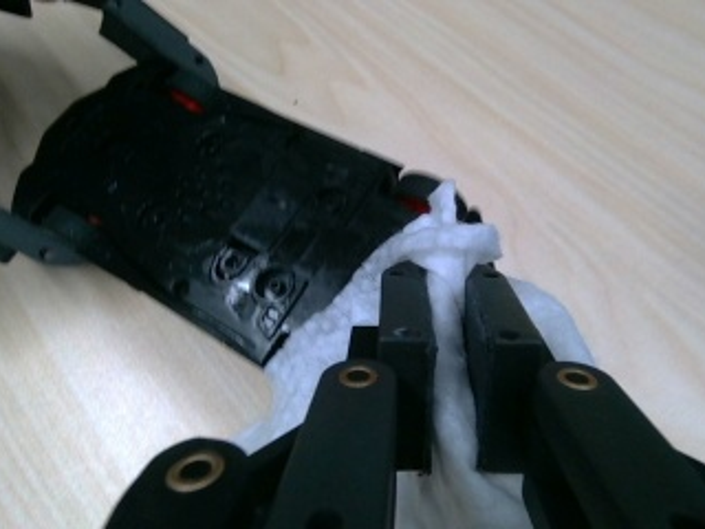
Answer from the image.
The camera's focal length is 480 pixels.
**Which of the bunched white wipe at (443, 234) and pixel (395, 353) is at the greater distance from the camera?**
The bunched white wipe at (443, 234).

**Find the real distance, not the image one, between pixel (274, 342) and the bunched white wipe at (443, 234).**
Approximately 5.1 centimeters.

**how far pixel (395, 353) from pixel (686, 298)**
Approximately 13.2 centimeters.

**Between pixel (172, 441) and pixel (199, 29), which is nearer the lens?**
Pixel (172, 441).

**Give me the depth of pixel (274, 342).**
Approximately 11.9 centimeters.

**Can you tell how far pixel (371, 42) is from the camera?**
Approximately 22.3 centimeters.

**What distance is there between pixel (102, 444) and pixel (371, 42)?**
Approximately 19.2 centimeters.

**Find the depth of pixel (686, 298).**
Approximately 15.1 centimeters.

